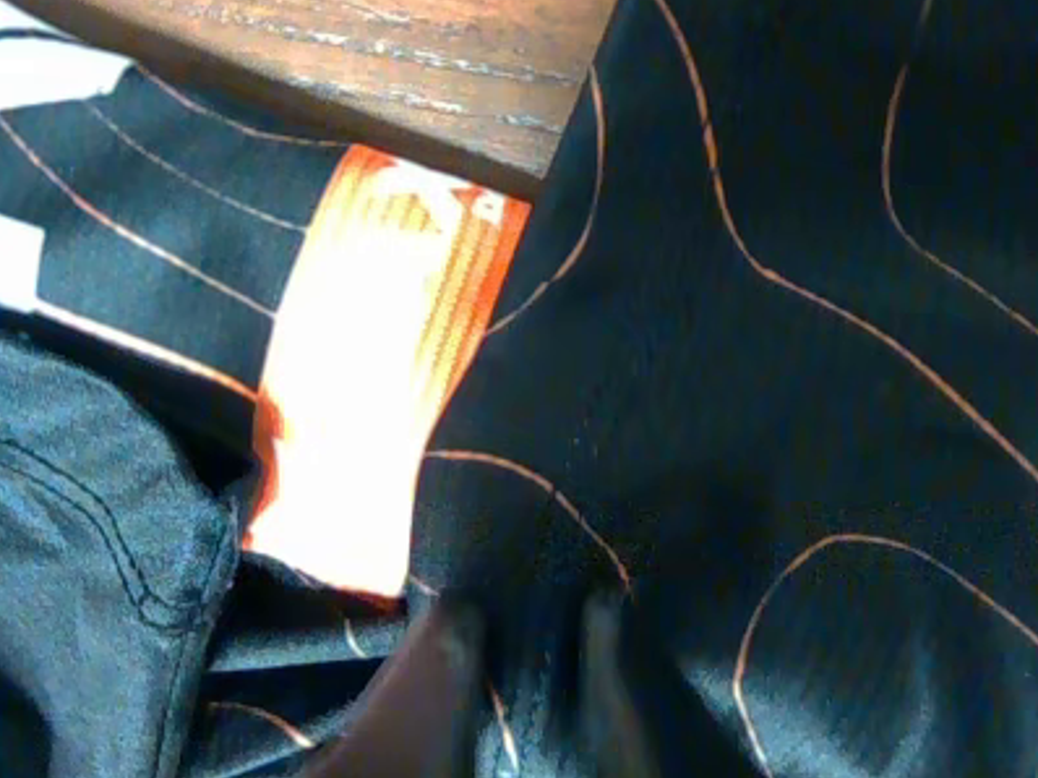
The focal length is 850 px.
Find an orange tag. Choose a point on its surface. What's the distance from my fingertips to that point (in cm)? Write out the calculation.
Where the fingertips would meet: pixel (525, 652), depth ≈ 9.5 cm
Orange tag: pixel (405, 262), depth ≈ 10.4 cm
Forward = object depth − fingertip depth = 10.4 − 9.5 = 0.9 cm
Right of the fingertips ≈ -1.5 cm
Down from the fingertips ≈ -4.4 cm
Total distance = √(forward² + right² + down²) = √(0.9² + (-1.5)² + (-4.4)²) = 4.7 cm
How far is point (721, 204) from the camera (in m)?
0.100
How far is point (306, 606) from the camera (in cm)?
11.3
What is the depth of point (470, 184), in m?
0.109
